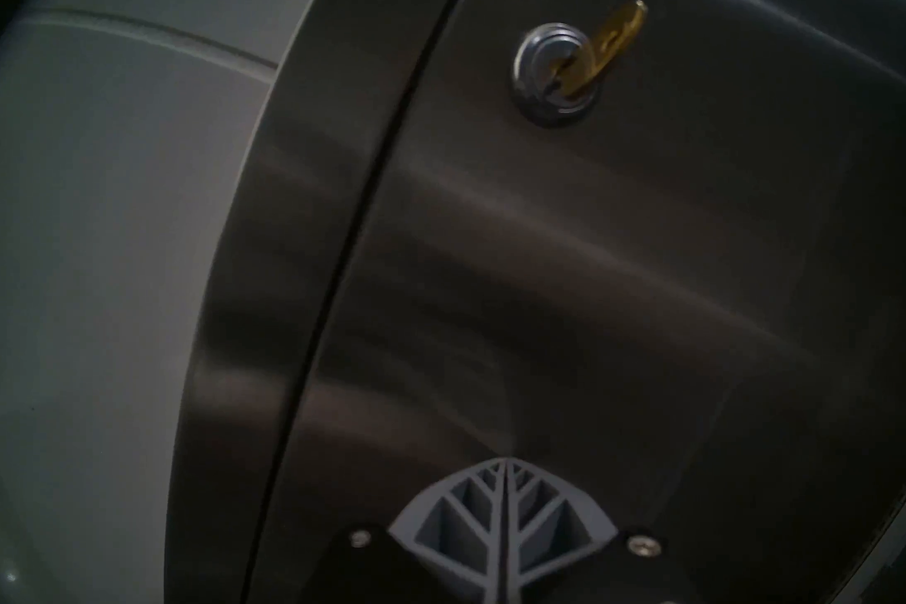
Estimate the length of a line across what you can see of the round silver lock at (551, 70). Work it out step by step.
Real size ≈ 2.3 cm
Opposite edges: (541, 25), (564, 123)
Size in the image = √((564 - 541)² + (123 - 25)²) = 101 px
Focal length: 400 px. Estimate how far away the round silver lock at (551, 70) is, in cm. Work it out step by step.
Distance = focal length × real size / size in the image = 400 × 2.3 / 101 = 9.1 cm
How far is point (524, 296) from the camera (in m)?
0.11
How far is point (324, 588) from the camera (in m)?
0.06
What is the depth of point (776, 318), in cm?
13.8
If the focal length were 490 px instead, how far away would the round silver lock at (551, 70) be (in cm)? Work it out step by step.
Distance = focal length × real size / size in the image = 490 × 2.3 / 101 = 11.2 cm
